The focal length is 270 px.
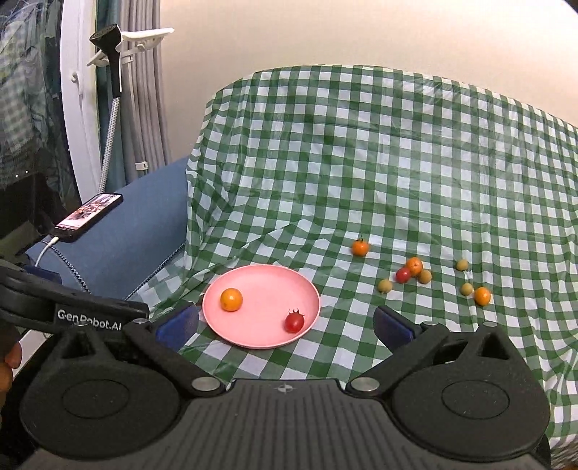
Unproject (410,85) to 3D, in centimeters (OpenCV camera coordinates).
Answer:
(35.0, -44.4, 61.6)

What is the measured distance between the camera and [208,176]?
0.648 m

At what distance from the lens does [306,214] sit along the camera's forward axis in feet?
2.320

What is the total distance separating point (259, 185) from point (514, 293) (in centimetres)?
70.7

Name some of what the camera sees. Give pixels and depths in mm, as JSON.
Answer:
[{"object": "plate", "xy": [266, 286], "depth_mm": 503}]

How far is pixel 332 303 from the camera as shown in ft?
1.563

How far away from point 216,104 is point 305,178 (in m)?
0.364

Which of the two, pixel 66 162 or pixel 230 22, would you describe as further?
pixel 66 162

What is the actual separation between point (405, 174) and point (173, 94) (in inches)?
38.76

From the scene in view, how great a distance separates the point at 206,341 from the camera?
0.393 meters

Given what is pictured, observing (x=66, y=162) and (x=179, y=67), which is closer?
(x=179, y=67)

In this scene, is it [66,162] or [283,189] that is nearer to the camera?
[283,189]

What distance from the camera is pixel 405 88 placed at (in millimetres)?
622

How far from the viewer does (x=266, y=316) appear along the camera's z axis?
44.3 cm

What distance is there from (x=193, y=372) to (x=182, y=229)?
0.530m

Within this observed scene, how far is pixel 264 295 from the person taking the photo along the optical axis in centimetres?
48.3

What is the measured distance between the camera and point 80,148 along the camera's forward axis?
866 millimetres

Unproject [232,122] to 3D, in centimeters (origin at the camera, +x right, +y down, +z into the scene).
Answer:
(-15.8, -34.8, 72.1)
